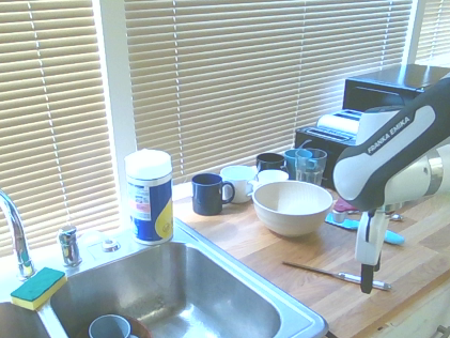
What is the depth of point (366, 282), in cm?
79.0
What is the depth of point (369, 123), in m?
0.697
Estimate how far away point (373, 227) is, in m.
0.706
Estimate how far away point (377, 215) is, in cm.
73.1
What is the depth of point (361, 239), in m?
0.716
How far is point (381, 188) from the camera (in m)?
0.596
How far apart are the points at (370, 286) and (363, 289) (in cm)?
1.6
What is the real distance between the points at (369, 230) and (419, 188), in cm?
11.5
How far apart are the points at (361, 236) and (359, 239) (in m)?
0.005
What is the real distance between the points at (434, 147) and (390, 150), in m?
0.051
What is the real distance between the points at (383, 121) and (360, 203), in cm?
15.6
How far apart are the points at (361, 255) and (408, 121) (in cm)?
28.8
